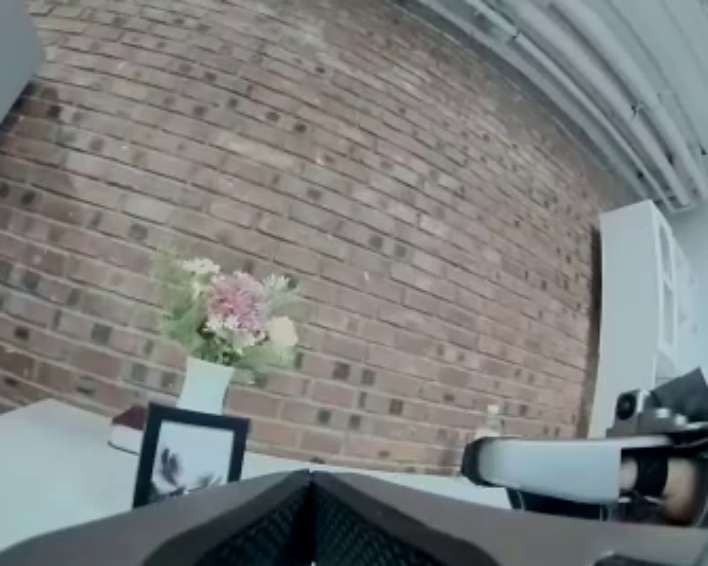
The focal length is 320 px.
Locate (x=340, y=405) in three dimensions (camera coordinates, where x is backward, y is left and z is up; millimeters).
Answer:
(-755, 31, -305)

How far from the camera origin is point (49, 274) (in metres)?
0.51

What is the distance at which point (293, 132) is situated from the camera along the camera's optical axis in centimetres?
81.7

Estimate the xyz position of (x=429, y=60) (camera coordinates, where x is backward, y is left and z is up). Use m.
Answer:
(-1.116, -0.308, 0.870)

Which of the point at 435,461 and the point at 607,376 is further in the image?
the point at 607,376

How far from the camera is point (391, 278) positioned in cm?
87.2

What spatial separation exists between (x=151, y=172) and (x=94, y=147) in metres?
0.17

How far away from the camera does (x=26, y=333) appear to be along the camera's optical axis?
473mm

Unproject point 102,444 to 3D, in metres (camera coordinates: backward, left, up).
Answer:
(-0.406, 0.422, -0.273)

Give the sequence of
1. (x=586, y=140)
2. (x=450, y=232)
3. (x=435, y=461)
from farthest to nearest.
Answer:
1. (x=586, y=140)
2. (x=450, y=232)
3. (x=435, y=461)

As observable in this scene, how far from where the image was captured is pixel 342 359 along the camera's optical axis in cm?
77.6

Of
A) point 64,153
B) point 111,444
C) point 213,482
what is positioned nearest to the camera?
point 213,482

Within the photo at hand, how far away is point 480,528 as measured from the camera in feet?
0.19

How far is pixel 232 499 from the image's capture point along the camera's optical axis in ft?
0.26

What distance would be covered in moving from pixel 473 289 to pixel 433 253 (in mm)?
188

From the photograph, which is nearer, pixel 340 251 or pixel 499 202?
pixel 340 251

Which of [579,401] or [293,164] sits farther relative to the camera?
[579,401]

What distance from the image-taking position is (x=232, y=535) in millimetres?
55

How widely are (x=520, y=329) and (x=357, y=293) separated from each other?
65.2 cm

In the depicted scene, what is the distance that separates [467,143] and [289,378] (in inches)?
39.78

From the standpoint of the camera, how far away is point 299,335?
73.9 cm

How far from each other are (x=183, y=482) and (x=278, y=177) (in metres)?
0.70

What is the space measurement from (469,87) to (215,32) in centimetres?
97.4
